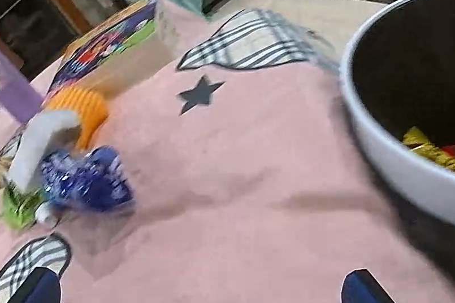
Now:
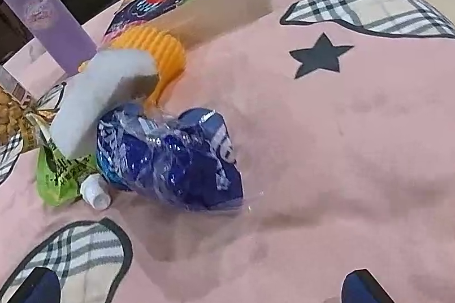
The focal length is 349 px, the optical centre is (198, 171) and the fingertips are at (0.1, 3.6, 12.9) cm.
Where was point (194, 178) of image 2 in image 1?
[96, 192]
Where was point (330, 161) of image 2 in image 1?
[194, 171]
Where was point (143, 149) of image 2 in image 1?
[68, 179]
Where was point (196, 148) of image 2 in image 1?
[98, 172]
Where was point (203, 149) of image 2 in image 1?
[102, 173]
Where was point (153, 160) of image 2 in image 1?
[73, 185]
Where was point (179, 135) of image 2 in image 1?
[89, 166]
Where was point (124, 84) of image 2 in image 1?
[54, 136]
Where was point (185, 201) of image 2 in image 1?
[91, 208]
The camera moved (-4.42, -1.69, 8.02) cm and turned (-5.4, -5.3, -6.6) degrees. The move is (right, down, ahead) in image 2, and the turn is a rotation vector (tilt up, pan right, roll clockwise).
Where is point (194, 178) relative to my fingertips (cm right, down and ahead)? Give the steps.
In image 1: (96, 192)
Lens distortion: small
With the camera's turn undone = (96, 192) rotated by (5.4, 5.3, 6.6) degrees = (130, 149)
Shift in x = 130 - 194 = -64 px
Pixels from centre = 130 - 198 = -68 px
Depth = (focal length · move right - pixels from centre · move ahead) / shift = (349 · (-4.42) - (-68) · 8.02) / (-64) = (-1542.58 - (-545.36)) / (-64) = -997.22 / (-64) = 15.6 cm
Right of the camera = (x - centre x) · depth / focal length = (194 - 198) · 15.6 / 349 = -0.2 cm
Down from the camera = (y - centre y) · depth / focal length = (178 - 171) · 15.6 / 349 = 0.3 cm
Offset = (right, down, depth) - fingertips = (-0.2, 0.3, 15.6) - (0.1, 3.6, 12.9) = (-0.3, -3.3, 2.7) cm
Would closing now pinch that exact spot? no
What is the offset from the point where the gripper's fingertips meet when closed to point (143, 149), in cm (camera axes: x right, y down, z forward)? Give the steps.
In image 1: (68, 179)
Lens distortion: too large to triangulate
Depth ≈ 16.6 cm
Right of the camera = (x - centre x) · depth / focal length = (143 - 198) · 16.6 / 349 = -2.6 cm
Down from the camera = (y - centre y) · depth / focal length = (149 - 171) · 16.6 / 349 = -1.0 cm
Offset = (right, down, depth) - fingertips = (-2.6, -1.0, 16.6) - (0.1, 3.6, 12.9) = (-2.7, -4.6, 3.7) cm
Would closing now pinch that exact spot? no
